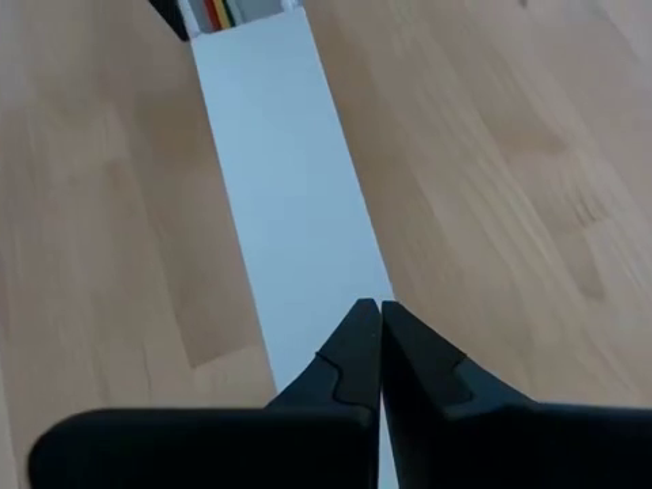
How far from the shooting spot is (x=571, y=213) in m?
0.20

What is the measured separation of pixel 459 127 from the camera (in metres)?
0.23

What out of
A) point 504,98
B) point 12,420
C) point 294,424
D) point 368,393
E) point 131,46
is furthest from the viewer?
point 131,46

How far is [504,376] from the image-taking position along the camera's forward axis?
0.18m

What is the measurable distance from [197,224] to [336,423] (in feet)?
0.66

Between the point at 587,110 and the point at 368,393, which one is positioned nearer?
the point at 368,393

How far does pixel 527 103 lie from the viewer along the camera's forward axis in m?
0.23

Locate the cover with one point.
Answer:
(287,190)

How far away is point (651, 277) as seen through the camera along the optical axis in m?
0.19

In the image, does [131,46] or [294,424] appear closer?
[294,424]

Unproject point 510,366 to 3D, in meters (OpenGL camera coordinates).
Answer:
(0.077, -0.051, -0.183)

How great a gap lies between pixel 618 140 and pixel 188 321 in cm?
22.5

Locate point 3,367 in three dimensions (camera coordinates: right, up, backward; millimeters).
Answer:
(-152, -58, -207)

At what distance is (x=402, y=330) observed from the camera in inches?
3.36

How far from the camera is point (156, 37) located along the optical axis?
27.0 cm

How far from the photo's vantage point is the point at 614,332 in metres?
0.18

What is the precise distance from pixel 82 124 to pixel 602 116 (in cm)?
28.1

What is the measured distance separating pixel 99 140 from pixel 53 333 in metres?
0.11
